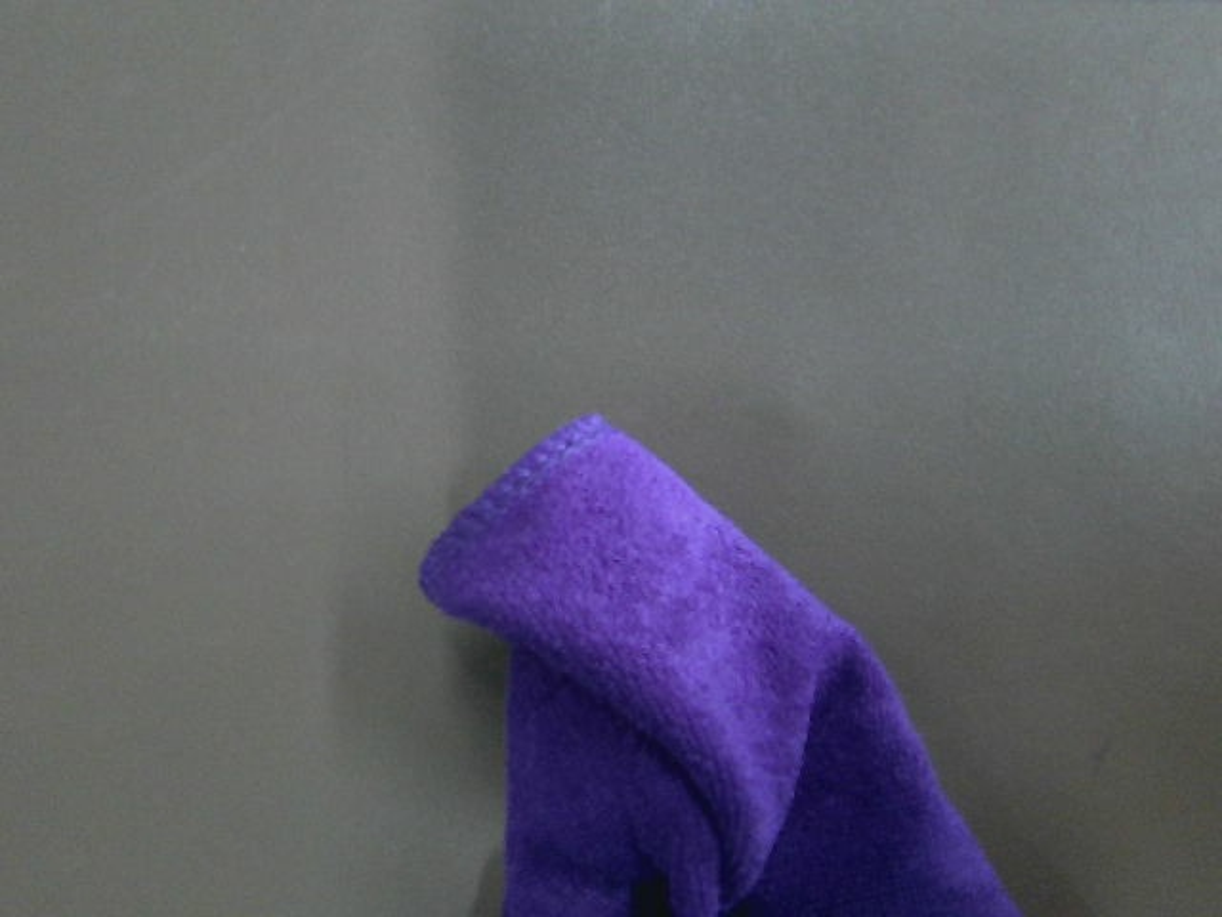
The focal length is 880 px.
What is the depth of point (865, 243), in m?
0.170
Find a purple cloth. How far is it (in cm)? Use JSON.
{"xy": [718, 755], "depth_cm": 12.6}
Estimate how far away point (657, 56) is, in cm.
17.4
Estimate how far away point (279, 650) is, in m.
0.175
